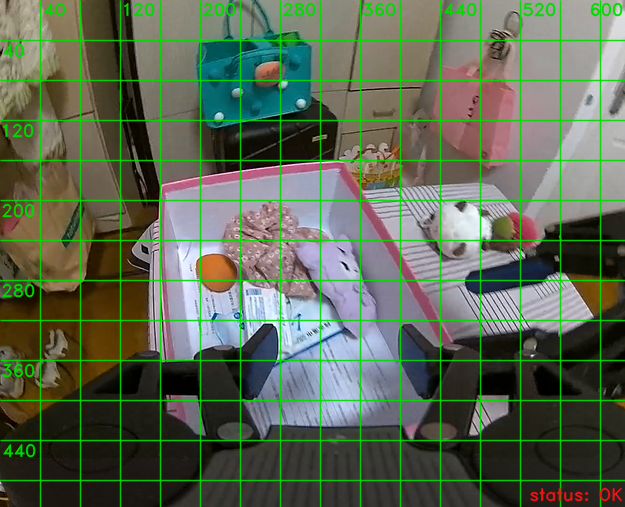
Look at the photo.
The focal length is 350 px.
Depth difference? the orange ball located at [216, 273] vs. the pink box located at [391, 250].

4.7 cm

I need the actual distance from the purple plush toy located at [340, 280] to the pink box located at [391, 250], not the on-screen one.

5.9 cm

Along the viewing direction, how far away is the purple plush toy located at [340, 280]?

33.0 cm

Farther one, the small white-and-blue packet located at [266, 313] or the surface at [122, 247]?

the surface at [122, 247]

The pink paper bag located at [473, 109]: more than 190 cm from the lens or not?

no

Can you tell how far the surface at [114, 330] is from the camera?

97.9 cm

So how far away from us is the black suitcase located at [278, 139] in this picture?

88.1 cm

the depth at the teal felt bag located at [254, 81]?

76.7 cm

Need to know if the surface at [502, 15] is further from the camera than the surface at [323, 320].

yes

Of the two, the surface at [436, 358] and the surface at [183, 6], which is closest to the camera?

the surface at [436, 358]

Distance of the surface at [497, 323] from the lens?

37.3 cm

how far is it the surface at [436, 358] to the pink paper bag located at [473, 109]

105.1 cm

